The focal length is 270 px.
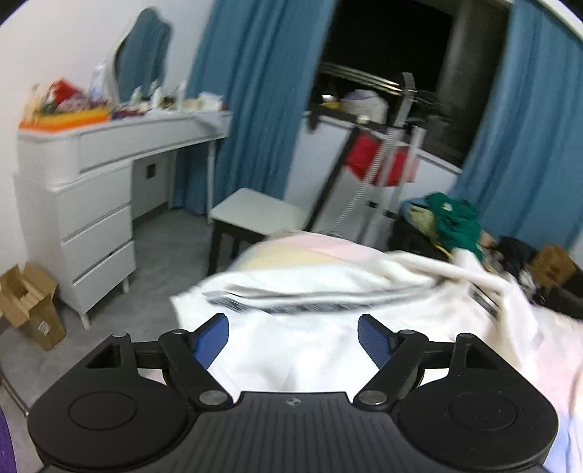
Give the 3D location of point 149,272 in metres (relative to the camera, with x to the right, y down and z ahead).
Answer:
(-0.792, 0.096, 1.349)

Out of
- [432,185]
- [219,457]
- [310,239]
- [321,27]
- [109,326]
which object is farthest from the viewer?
[432,185]

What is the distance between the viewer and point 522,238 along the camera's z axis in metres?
1.505

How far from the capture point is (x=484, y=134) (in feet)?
4.301

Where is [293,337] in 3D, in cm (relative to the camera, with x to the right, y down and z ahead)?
(-0.1, 11.0, 35.4)

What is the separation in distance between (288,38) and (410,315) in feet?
5.860

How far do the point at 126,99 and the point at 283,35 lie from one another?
108.6 cm

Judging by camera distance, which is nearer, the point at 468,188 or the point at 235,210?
the point at 235,210

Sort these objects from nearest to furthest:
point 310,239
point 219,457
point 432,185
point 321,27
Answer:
point 219,457 < point 310,239 < point 321,27 < point 432,185

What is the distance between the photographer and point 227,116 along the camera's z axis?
1.557 m

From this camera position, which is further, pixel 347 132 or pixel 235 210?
pixel 347 132

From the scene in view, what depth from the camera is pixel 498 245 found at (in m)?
1.422

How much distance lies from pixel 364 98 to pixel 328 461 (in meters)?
2.443

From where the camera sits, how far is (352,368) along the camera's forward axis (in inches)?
13.21

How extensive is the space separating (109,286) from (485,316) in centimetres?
131.9

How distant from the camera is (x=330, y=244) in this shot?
1.962 ft

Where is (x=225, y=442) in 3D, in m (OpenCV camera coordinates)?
(-0.015, 0.040, 0.047)

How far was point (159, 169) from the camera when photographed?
67.48 inches

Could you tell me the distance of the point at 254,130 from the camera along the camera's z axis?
66.74 inches

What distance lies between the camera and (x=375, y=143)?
1256 mm

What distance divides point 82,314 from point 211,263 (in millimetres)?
683

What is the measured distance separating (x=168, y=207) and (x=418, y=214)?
180.2 centimetres

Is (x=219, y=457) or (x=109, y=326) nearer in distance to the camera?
(x=219, y=457)
